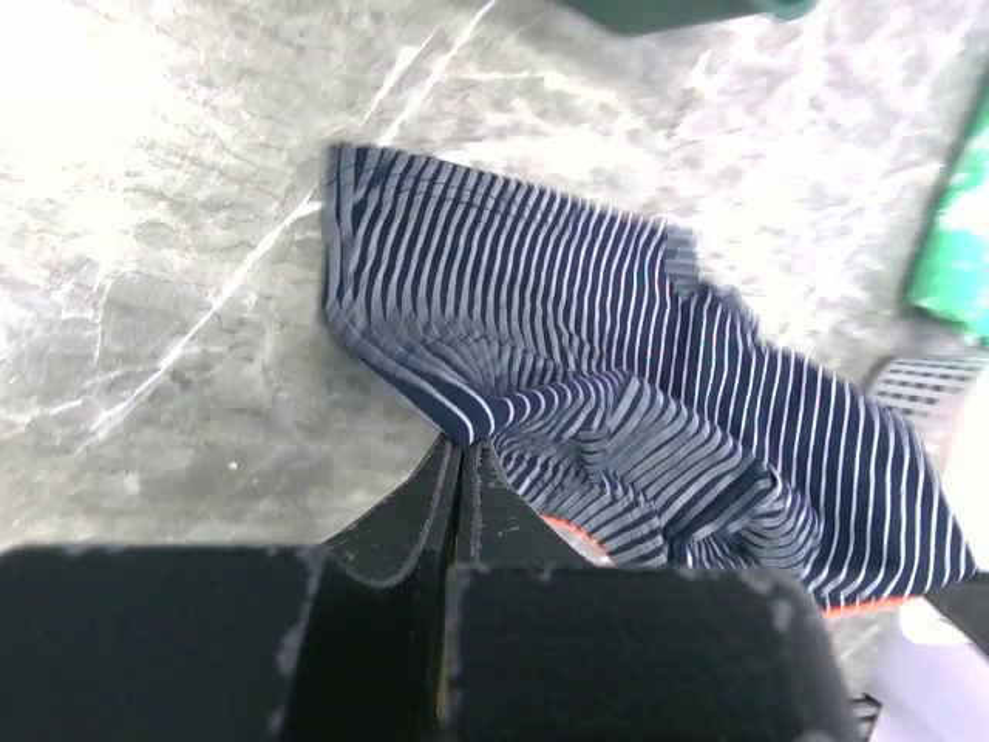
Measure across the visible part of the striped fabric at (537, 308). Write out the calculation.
Physical size: about 28.6 cm
Edges: (344, 144), (879, 598)
Size in pixels = sqrt((879 - 344)^2 + (598 - 144)^2) = 702 px
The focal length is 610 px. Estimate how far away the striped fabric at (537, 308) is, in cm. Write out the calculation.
Depth = focal length * physical size / size in pixels = 610 * 28.6 / 702 = 24.9 cm
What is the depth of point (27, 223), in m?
0.182
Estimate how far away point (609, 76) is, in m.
0.288
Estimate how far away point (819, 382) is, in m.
0.275
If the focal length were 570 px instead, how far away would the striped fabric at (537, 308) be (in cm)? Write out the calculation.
Depth = focal length * physical size / size in pixels = 570 * 28.6 / 702 = 23.2 cm
